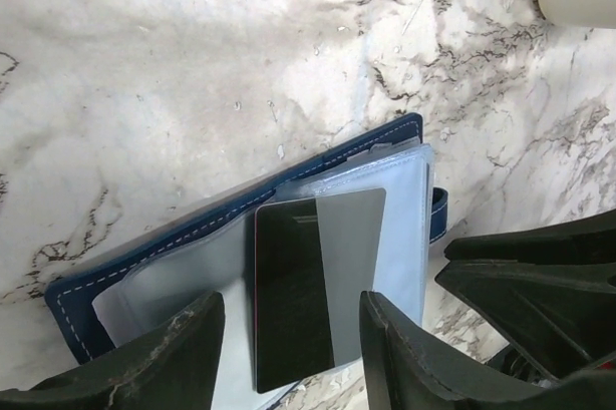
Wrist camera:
1. If a robot correctly reported which side of the black VIP credit card at pixel x=317, y=235 the wallet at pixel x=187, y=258 is on, what did it report, right or left?
Options: left | right
left
2. Counting pixel columns from the left edge, does the black VIP credit card at pixel x=317, y=235 sit in a lower-numbered column than the wallet?
Options: no | yes
no
